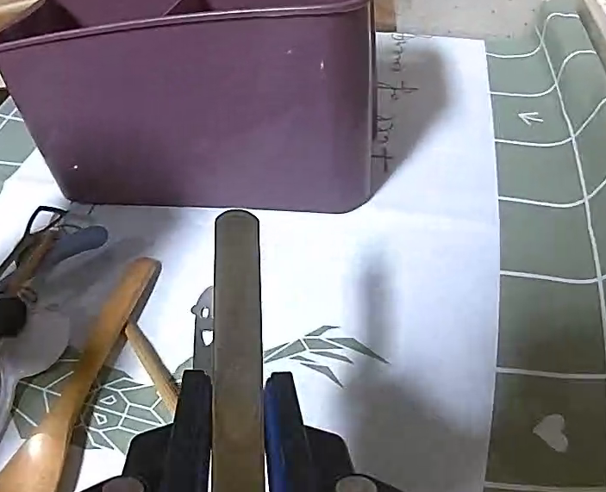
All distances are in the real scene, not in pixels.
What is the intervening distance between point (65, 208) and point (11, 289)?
0.068m

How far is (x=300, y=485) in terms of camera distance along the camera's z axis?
83 millimetres

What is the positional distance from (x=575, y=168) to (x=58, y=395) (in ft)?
0.917

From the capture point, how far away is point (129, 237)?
26.7cm

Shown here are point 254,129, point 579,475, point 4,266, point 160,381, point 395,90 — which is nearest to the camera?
point 579,475

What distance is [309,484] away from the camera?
0.083 meters

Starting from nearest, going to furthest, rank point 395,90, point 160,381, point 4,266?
point 160,381 < point 4,266 < point 395,90

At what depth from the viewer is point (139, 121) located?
0.770 ft

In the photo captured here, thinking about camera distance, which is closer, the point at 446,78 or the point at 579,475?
the point at 579,475

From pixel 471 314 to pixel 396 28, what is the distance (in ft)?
0.813

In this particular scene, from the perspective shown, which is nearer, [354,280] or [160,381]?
[160,381]

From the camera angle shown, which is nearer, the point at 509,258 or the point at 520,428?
the point at 520,428

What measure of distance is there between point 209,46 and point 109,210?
12.5 cm

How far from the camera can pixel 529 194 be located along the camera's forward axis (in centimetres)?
25.6

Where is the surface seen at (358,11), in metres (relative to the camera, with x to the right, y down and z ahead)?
(0.022, -0.087, 0.185)

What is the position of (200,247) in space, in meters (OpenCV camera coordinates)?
(-0.050, 0.001, 0.257)

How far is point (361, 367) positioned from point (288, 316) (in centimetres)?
4.0

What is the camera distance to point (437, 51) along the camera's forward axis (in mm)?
355

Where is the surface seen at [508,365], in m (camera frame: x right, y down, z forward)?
(0.082, 0.047, 0.197)

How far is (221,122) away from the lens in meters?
0.228

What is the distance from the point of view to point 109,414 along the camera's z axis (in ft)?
0.657

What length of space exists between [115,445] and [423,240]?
0.162 metres

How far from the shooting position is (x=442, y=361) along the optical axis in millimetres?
203
